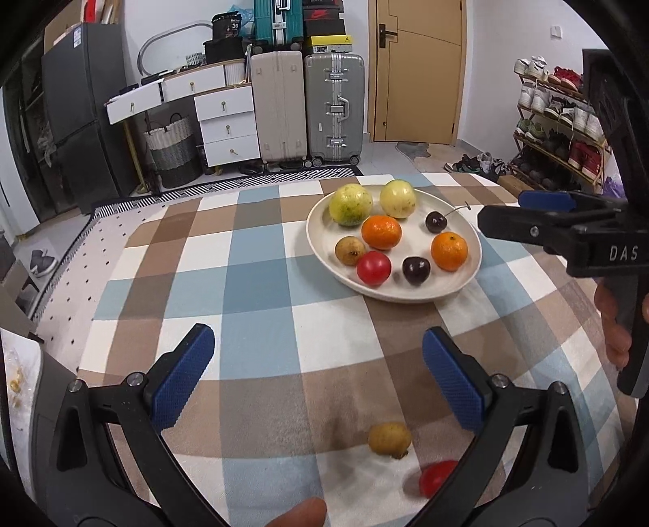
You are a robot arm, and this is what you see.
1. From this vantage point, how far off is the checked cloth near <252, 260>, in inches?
About 13.6 inches from the camera.
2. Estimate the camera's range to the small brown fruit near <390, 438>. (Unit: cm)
Around 15.1 centimetres.
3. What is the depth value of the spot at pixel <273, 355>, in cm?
The camera is 24.0 centimetres from the spot at pixel <273, 355>.
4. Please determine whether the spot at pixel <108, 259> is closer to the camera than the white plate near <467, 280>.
no
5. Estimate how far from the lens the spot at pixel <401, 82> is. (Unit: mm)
It's about 2210 millimetres away.
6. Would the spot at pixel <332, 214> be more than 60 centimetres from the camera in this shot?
no
